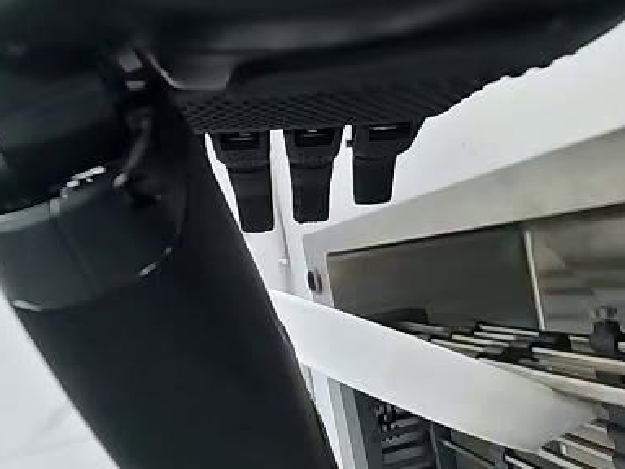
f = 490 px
Tell me the distance from the viewpoint to the spot at column 201, row 464. Use a full sentence. The distance between the camera and the spot at column 201, row 464 comes out to 74 mm.
Depth comparison between the spot at column 518, row 346 and the spot at column 552, row 163: which is farther? Use a full sentence. Comparing the spot at column 518, row 346 with the spot at column 552, row 163, the object at greater depth is the spot at column 518, row 346.
Quick sanity check: the spot at column 298, row 108 more than 40 mm out from the camera? yes
